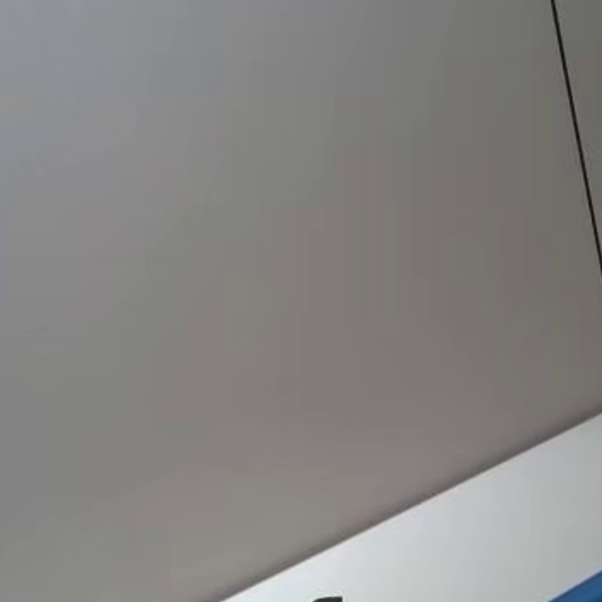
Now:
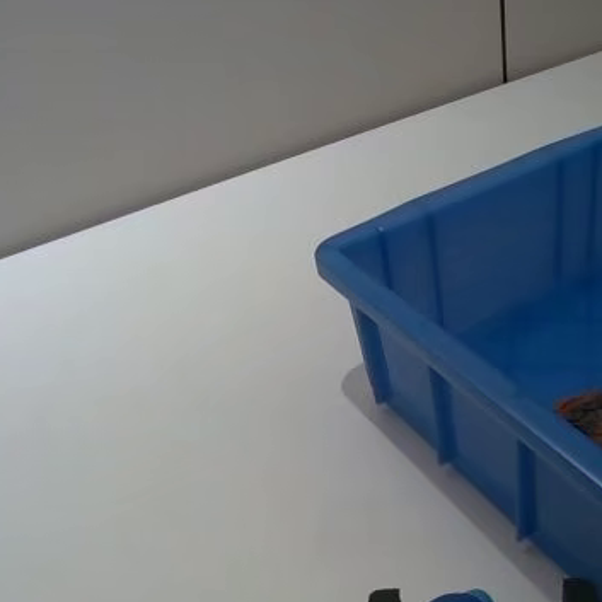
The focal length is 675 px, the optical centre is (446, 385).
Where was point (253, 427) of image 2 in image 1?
out of view
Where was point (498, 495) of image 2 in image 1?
out of view
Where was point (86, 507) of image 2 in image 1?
out of view
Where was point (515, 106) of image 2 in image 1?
out of view
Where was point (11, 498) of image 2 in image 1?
out of view
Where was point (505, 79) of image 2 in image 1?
out of view
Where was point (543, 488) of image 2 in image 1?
out of view
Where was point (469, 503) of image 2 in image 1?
out of view
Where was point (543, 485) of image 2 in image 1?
out of view
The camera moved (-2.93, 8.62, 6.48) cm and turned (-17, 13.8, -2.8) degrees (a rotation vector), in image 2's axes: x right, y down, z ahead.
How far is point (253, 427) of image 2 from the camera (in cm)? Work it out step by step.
Same point in image 1: out of view, so can't triangulate
Depth ≈ 28.8 cm
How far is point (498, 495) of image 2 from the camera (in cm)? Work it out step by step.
Same point in image 1: out of view, so can't triangulate
Depth ≈ 23.9 cm
